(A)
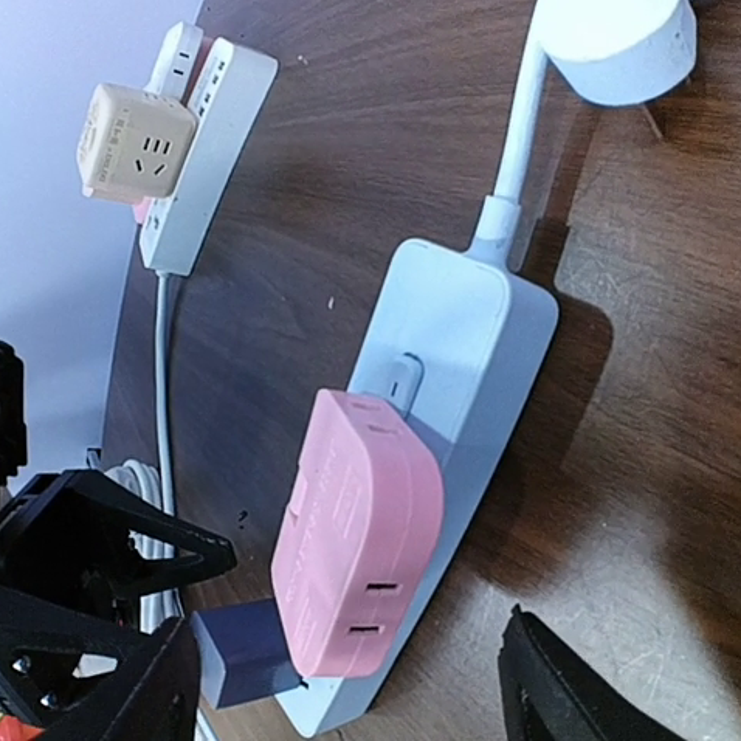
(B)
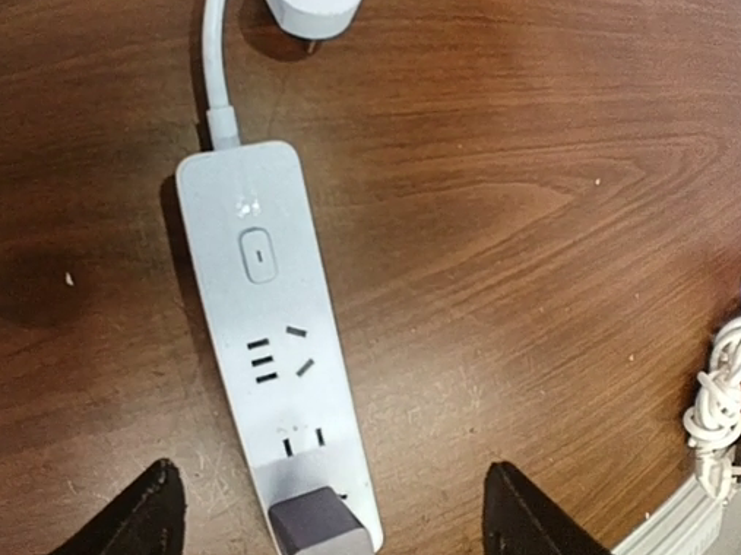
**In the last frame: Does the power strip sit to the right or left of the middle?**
Left

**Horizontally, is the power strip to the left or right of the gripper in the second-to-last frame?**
Left

